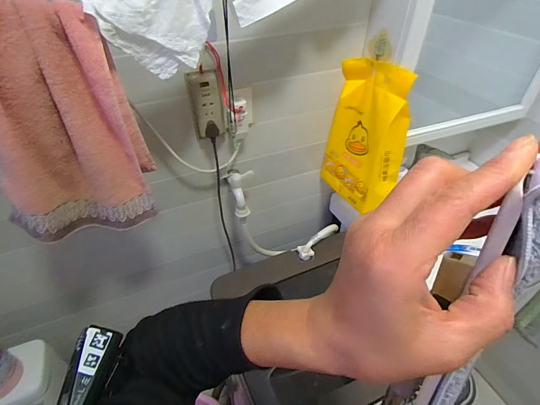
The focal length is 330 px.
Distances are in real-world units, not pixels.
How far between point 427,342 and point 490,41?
135.7cm

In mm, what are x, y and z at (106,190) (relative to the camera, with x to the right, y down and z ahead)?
(-294, -23, 566)

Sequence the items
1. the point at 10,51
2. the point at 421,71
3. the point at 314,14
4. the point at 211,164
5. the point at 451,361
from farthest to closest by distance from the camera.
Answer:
the point at 421,71 > the point at 211,164 > the point at 314,14 > the point at 10,51 > the point at 451,361

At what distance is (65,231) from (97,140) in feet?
0.61

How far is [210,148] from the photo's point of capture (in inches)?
31.37

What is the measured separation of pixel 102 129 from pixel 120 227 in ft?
0.64

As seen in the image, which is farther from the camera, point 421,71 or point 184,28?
point 421,71

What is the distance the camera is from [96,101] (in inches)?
19.34

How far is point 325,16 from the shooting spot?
0.72 m

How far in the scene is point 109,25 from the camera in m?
0.44

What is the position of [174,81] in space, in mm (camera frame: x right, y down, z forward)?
(-202, -254, 668)

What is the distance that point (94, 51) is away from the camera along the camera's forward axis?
43.8 centimetres

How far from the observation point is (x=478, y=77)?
1.23 meters

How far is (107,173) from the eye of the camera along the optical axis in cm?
54.9

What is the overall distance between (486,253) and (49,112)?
1.800 ft

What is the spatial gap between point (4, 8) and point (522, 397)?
1.88 metres

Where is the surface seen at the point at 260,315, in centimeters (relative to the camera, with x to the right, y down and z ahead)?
(-0.8, 8.2, 23.8)

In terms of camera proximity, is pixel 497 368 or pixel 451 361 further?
pixel 497 368

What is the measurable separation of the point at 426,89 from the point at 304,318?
1.41 meters

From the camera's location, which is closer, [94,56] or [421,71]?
[94,56]

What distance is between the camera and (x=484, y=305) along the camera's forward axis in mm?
161

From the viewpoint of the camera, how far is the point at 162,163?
2.475ft

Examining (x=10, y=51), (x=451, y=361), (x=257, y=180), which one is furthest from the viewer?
(x=257, y=180)
